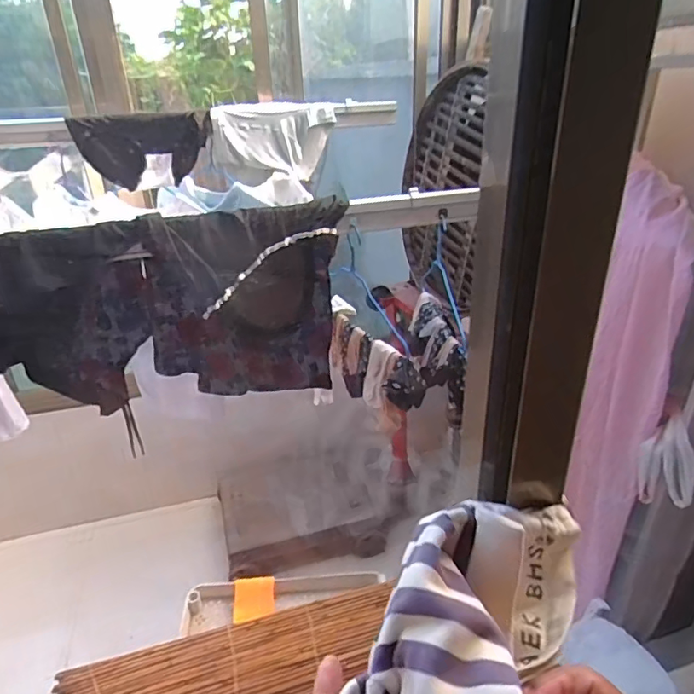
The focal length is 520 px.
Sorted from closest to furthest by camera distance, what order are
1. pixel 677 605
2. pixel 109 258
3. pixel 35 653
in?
pixel 109 258
pixel 677 605
pixel 35 653

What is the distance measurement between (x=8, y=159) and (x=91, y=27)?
82.0 centimetres

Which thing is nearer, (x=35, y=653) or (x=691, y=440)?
(x=691, y=440)

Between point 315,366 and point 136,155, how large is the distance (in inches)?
41.37

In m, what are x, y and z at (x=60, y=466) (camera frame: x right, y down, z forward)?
(-1.264, 0.528, 2.303)

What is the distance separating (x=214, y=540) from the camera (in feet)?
8.060

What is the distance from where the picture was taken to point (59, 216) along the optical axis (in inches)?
55.00

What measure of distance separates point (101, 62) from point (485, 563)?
2.041 metres

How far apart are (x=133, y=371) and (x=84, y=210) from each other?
57.2 cm

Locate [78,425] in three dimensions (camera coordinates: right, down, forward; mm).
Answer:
(-1195, 351, 2329)

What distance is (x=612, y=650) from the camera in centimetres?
86.6

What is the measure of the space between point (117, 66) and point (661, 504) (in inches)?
79.94

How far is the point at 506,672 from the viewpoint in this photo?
0.795 feet

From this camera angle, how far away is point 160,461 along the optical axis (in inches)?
96.80

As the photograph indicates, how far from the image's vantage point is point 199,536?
2.450 meters

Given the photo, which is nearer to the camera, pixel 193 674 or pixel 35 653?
pixel 193 674

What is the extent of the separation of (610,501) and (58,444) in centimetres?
219.8

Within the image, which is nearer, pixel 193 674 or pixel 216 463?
pixel 193 674

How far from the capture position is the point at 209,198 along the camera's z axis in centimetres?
151.2

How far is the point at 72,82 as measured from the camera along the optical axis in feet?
5.772

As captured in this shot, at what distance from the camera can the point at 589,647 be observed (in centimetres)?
88.3

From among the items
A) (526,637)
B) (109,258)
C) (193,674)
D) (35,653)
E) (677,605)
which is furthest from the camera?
(35,653)

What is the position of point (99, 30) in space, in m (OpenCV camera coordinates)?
(-0.823, -1.052, 1.737)
